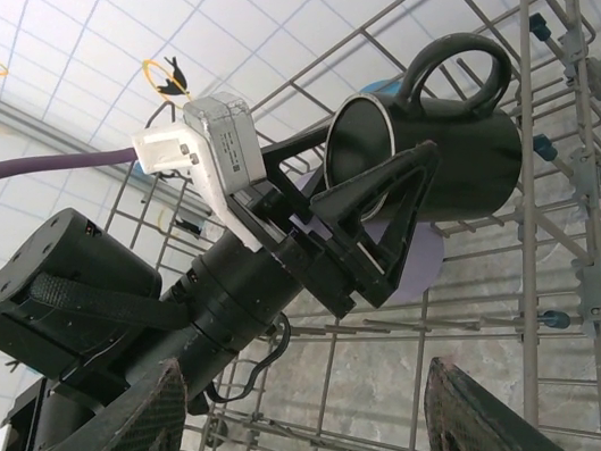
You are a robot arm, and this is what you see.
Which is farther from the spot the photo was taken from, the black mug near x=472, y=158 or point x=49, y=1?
Point x=49, y=1
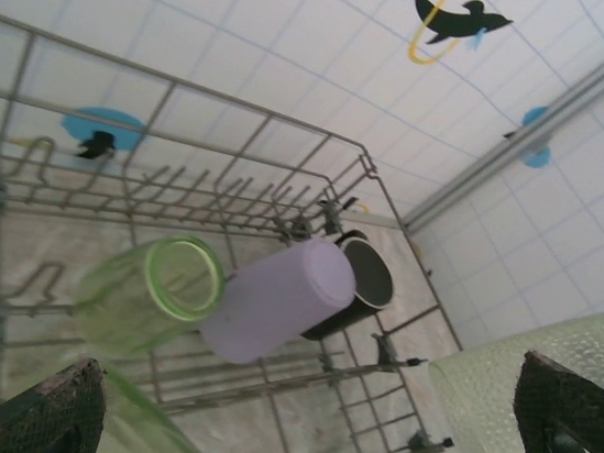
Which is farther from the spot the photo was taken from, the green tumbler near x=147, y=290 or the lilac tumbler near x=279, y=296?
The lilac tumbler
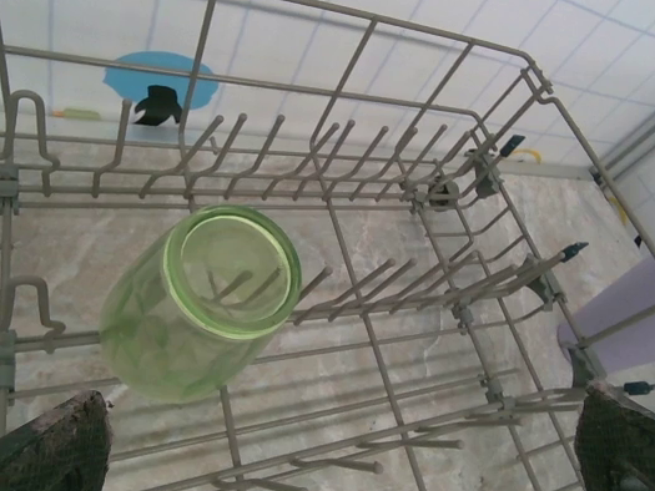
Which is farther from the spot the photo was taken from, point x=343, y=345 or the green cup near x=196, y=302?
Point x=343, y=345
